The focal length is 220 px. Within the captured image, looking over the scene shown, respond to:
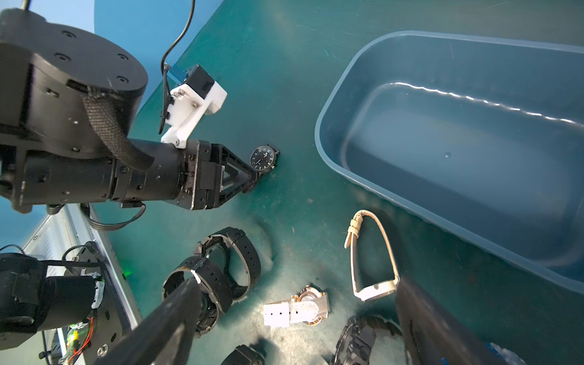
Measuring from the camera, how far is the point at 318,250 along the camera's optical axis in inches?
10.00

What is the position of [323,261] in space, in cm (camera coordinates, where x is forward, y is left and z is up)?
(24.8, -3.5, -8.2)

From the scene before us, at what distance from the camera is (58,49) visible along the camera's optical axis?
0.121 metres

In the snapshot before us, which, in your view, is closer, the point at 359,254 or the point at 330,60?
the point at 359,254

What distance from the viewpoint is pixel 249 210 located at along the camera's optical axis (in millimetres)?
308

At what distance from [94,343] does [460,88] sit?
0.573 m

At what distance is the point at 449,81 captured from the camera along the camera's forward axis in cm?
23.9

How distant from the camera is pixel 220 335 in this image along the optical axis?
26.5 cm

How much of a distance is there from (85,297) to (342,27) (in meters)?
0.563

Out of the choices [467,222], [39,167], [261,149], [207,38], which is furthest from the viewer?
[207,38]

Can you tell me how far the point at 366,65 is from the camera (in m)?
0.248

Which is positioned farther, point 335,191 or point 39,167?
point 335,191

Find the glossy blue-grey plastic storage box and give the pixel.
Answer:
(328,147)

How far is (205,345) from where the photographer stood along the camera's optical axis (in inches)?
10.56

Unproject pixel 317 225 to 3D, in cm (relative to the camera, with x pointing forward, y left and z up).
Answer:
(26.4, -3.1, -4.7)

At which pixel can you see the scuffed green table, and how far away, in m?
(284, 52), 0.392 m

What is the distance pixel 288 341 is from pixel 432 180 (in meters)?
0.219

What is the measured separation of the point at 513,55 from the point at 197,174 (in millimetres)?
302

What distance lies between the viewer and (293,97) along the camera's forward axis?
1.139ft
